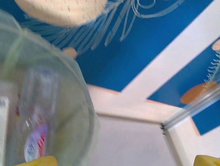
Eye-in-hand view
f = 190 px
The approach-axis offset between the TCP and the bin at column 78, row 106 is 7 inches.
The side-to-side move that centers the gripper on the bin at column 78, row 106 is 3 inches left.
